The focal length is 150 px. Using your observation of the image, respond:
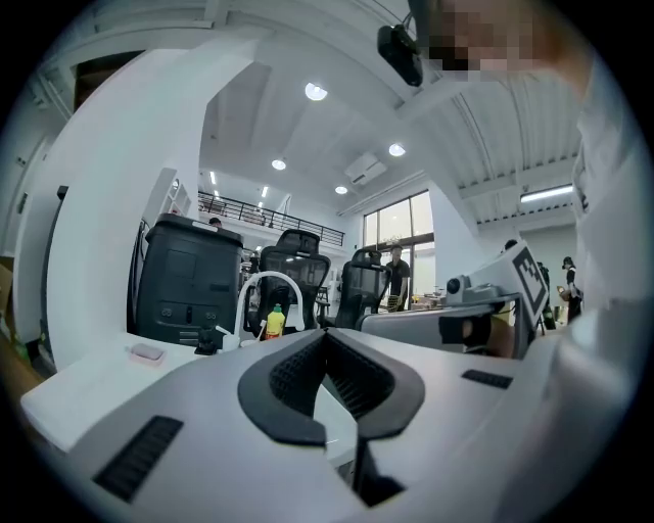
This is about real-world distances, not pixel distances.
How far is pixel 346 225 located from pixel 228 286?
7.135m

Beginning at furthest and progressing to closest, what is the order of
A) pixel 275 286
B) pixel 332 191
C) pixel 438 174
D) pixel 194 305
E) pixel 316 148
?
pixel 332 191 → pixel 316 148 → pixel 438 174 → pixel 275 286 → pixel 194 305

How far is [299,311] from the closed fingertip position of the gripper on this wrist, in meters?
0.393

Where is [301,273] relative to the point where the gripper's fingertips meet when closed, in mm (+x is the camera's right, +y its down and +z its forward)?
(-172, 48, 940)

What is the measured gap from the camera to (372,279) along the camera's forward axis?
127.0 centimetres

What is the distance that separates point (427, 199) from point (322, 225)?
14.231ft

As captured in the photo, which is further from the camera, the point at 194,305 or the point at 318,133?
the point at 318,133

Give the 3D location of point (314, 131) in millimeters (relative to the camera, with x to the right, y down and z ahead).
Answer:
(-330, -3647, 3664)

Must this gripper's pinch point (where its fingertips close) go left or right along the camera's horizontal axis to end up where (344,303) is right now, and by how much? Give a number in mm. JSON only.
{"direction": "right", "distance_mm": 147}

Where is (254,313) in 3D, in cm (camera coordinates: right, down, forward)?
(-55.0, 42.4, 109.9)

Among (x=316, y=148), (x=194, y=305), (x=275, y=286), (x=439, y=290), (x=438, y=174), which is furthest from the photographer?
(x=316, y=148)

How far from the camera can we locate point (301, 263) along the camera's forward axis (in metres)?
1.029

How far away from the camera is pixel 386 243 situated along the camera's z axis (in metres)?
5.755

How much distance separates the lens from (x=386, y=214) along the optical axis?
590.5cm

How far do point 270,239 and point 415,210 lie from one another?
17.759ft

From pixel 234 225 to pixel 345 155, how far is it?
4.487 m

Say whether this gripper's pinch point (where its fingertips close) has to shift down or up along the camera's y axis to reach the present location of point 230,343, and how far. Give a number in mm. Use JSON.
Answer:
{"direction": "down", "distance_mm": 213}

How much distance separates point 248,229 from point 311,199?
275.6cm

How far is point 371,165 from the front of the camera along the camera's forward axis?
14.972 feet

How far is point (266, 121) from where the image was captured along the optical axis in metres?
3.290

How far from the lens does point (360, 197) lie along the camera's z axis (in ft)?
19.960

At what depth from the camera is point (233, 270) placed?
2.614ft

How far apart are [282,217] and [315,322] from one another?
5622mm

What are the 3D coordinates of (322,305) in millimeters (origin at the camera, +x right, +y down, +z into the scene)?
(-31, 432, 1367)

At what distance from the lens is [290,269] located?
1005 mm

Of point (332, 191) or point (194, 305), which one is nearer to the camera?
point (194, 305)

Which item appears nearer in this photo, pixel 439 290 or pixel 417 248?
pixel 439 290
